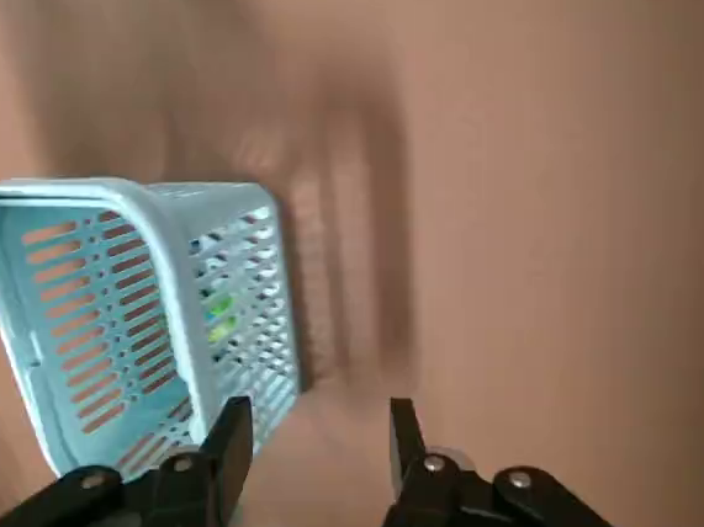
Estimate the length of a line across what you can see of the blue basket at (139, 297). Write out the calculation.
Real span ~ 26.0 cm
Opposite edges: (3, 338), (289, 300)
Apparent span = sqrt((289 - 3)**2 + (338 - 300)**2) = 289 px
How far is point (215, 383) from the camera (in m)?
0.349
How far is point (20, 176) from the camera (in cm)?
64.0
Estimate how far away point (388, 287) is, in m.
0.450
